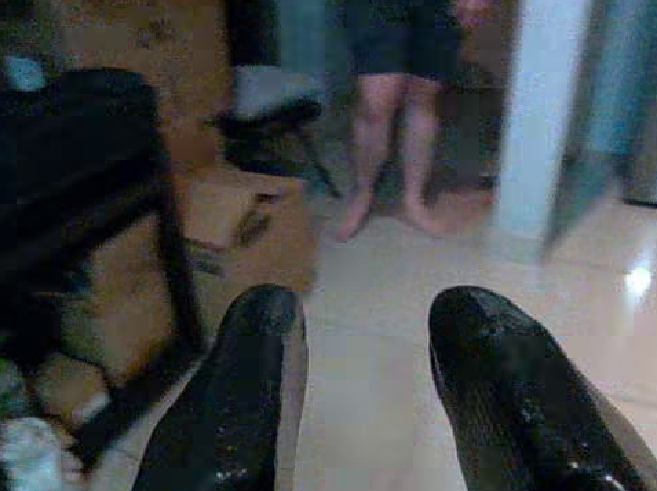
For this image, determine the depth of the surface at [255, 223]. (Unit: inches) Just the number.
44.4

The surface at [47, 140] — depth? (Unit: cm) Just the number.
83.4

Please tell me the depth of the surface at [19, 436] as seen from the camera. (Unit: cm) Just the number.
87.5

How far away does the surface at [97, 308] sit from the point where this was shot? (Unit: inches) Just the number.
38.4

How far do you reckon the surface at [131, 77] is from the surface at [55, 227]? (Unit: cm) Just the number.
27.8

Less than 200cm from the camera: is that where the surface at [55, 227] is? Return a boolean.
True

